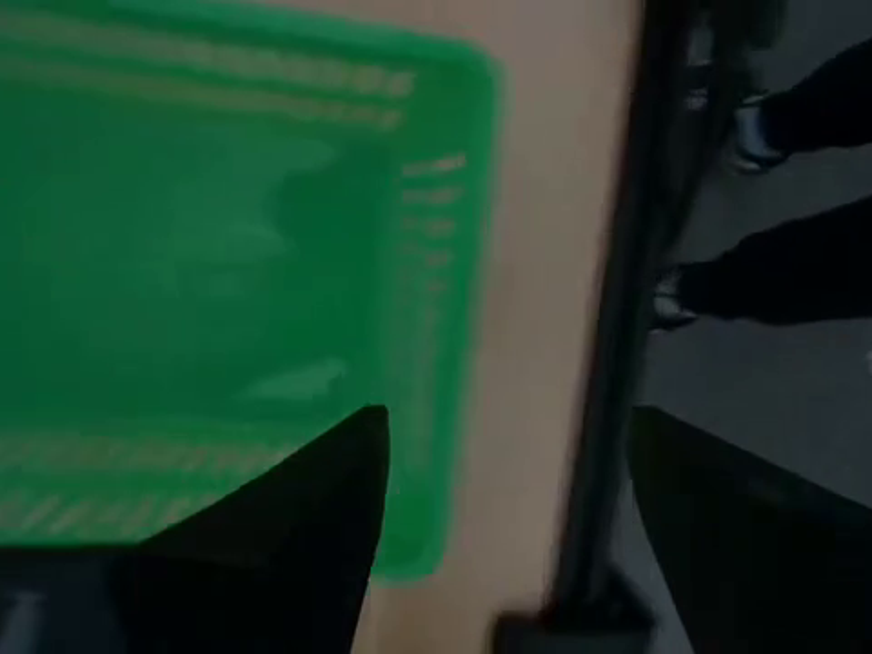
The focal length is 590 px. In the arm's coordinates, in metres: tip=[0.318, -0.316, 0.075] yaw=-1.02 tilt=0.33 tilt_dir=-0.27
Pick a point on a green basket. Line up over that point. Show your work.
Green basket: at (186, 173)
Spot straight below the gripper: (441, 368)
Gap right in the picture ≈ -0.067 m
Gap up in the picture ≈ 0.055 m
Picture right, in the arm's axes = (cos(yaw), sin(yaw)) = (cos(-1.02), sin(-1.02)) = (0.523, -0.852)
Picture up, in the arm's axes = (-sin(yaw), cos(yaw)) = (0.852, 0.523)
Move = gap right × picture right + gap up × picture up = -0.067 × (0.523, -0.852) + 0.055 × (0.852, 0.523) = (0.012, 0.086) m
Target = tip + move = (0.318, -0.316) + (0.012, 0.086) = (0.330, -0.230) m
Distance to move = √(0.012² + 0.086²) = 0.087 m
Lined up before moving (within 0.02 m)? 0.087 ≥ 0.02, so no
